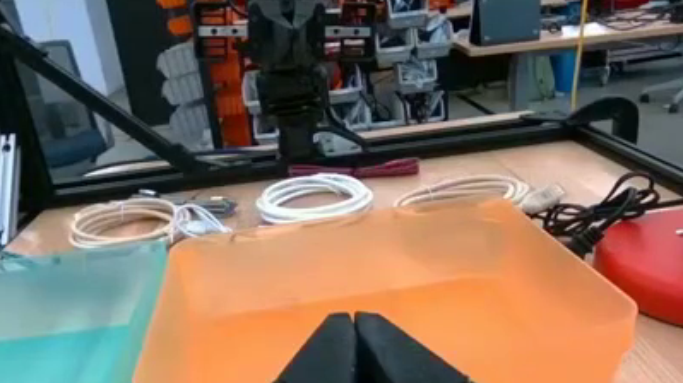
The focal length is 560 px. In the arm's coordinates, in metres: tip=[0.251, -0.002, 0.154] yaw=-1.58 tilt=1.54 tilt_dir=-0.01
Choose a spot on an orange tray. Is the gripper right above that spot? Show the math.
Orange tray: at (454, 267)
Going straight down, the gripper lands: below the picture
Offset right in the picture ~ 0.098 m
Offset up in the picture ~ 0.315 m
Picture right, in the arm's axes = (cos(yaw), sin(yaw)) = (cos(-1.58), sin(-1.58)) = (-0.009, -1.000)
Picture up, in the arm's axes = (-sin(yaw), cos(yaw)) = (1.000, -0.009)
Move = offset right * picture right + offset up * picture up = 0.098 * (-0.009, -1.000) + 0.315 * (1.000, -0.009) = (0.314, -0.101) m
Goal = tip + move = (0.251, -0.002) + (0.314, -0.101) = (0.565, -0.103) m
Length of the move = sqrt(0.314**2 + (-0.101)**2) = 0.330 m
Lined up (within 0.02 m)? 0.330 >= 0.02, so no
